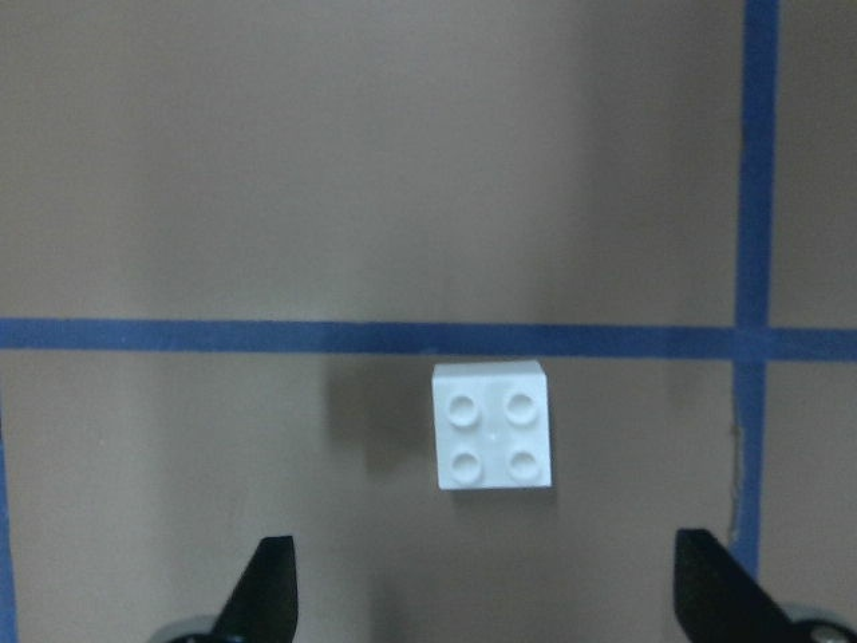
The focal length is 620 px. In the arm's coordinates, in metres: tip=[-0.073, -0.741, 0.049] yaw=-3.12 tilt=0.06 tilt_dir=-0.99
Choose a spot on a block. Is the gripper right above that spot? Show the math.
Block: pixel (492, 444)
Where the gripper would land: (475, 491)
Offset right in the picture: about 0.003 m
Offset up in the picture: about 0.022 m
Picture right, in the arm's axes = (cos(yaw), sin(yaw)) = (cos(-3.12), sin(-3.12)) = (-1.000, -0.022)
Picture up, in the arm's axes = (-sin(yaw), cos(yaw)) = (0.022, -1.000)
Move = offset right * picture right + offset up * picture up = 0.003 * (-1.000, -0.022) + 0.022 * (0.022, -1.000) = (-0.003, -0.022) m
Target = tip + move = (-0.073, -0.741) + (-0.003, -0.022) = (-0.076, -0.763) m
Length of the move = sqrt((-0.003)^2 + (-0.022)^2) = 0.022 m
Lined up (within 0.02 m)? 0.022 >= 0.02, so no
